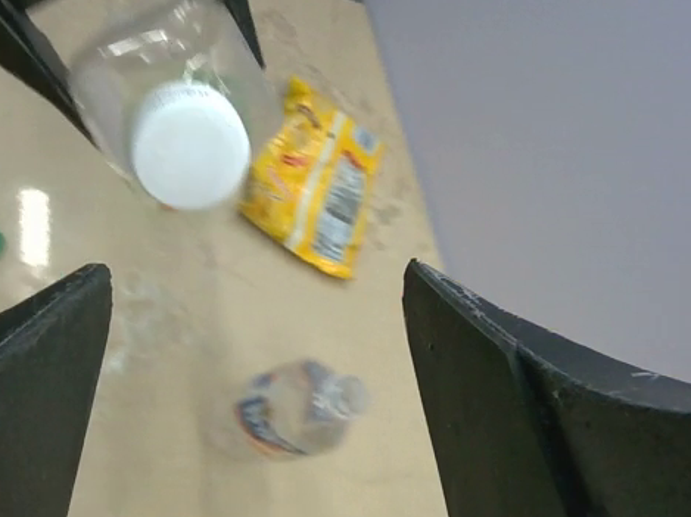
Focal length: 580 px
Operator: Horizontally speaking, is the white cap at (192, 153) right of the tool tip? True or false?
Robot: False.
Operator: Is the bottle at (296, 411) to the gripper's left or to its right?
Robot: Right.
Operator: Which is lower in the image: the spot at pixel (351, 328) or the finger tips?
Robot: The spot at pixel (351, 328).
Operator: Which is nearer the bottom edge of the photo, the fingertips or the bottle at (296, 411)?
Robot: The bottle at (296, 411).
